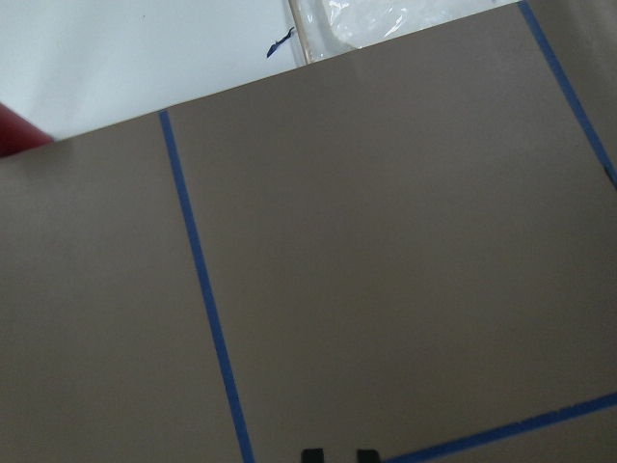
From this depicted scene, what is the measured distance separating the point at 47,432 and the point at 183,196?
0.807ft

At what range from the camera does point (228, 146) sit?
455 mm

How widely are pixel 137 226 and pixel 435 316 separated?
0.969 ft

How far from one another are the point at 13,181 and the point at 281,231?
11.23 inches

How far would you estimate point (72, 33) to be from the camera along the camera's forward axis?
601 millimetres

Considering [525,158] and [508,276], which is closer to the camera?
[508,276]

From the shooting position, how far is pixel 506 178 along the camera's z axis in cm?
42.7

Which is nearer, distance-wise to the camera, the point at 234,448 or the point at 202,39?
the point at 234,448

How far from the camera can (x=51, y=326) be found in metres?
0.42

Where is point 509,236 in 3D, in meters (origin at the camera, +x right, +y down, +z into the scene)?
(0.185, 0.002, 0.413)

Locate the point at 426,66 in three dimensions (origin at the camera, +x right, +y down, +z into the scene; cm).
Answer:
(12.1, -17.3, 46.2)

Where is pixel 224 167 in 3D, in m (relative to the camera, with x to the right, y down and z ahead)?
(-0.085, -0.067, 0.450)

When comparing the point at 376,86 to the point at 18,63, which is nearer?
the point at 376,86

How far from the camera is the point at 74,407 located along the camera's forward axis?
0.40 metres

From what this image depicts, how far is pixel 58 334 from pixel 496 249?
0.41 meters

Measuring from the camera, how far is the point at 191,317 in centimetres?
41.5

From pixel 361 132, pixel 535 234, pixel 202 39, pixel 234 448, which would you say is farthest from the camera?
pixel 202 39

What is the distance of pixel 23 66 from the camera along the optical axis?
1.941ft

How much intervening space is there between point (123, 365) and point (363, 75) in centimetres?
36.6

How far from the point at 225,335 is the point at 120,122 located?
248mm

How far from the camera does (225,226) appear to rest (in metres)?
0.43

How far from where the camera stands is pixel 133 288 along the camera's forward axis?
16.74 inches

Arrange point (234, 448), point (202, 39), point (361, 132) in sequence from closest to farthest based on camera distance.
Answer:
point (234, 448)
point (361, 132)
point (202, 39)
